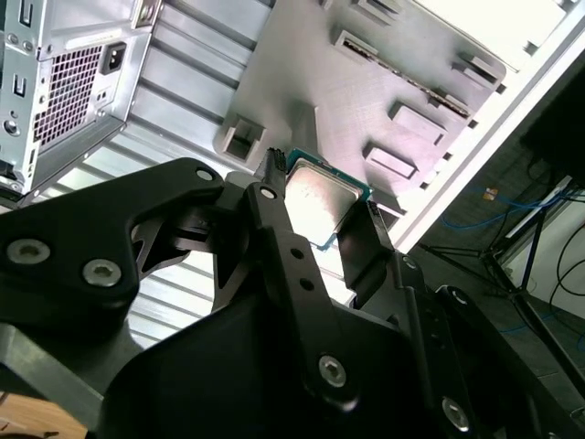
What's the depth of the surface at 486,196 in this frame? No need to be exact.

136 centimetres.

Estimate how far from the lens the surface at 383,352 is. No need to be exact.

8 centimetres.

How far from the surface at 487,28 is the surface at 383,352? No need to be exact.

35 centimetres.

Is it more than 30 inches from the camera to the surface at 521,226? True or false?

True.

